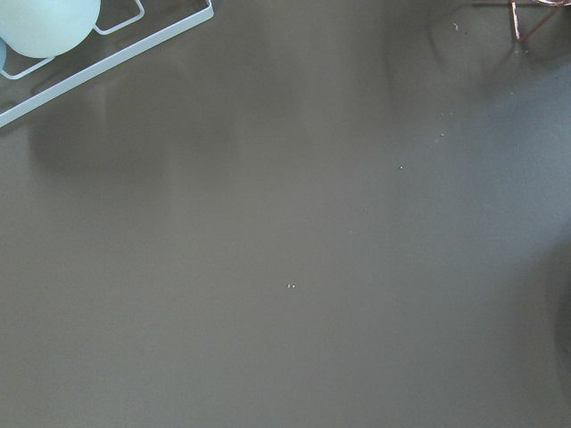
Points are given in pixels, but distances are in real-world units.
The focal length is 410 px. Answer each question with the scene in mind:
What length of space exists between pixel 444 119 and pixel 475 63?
0.063m

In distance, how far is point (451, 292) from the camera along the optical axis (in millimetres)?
354

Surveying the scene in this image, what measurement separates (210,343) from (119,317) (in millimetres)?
78

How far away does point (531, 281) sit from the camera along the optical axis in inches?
14.02

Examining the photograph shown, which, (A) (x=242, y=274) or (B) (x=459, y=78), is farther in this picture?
(B) (x=459, y=78)

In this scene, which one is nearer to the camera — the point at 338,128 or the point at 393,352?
the point at 393,352

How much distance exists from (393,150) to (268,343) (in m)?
0.199

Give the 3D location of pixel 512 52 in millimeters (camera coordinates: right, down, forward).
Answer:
(210, -153, 383)

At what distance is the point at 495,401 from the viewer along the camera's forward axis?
0.342m

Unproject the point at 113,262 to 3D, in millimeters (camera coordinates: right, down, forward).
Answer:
(-146, 39, 351)

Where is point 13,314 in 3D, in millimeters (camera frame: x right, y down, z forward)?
(-226, 82, 344)

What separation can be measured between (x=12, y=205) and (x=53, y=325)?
0.110 m

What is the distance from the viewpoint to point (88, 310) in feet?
1.134

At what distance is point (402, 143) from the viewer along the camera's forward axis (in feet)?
1.213

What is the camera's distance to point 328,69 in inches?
14.86

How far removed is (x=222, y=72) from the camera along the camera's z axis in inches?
14.77

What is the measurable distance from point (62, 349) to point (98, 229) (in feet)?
0.337

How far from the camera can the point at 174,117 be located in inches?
14.52

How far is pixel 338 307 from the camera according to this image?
0.350 metres

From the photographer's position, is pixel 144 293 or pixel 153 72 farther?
pixel 153 72

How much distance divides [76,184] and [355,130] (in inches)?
9.79
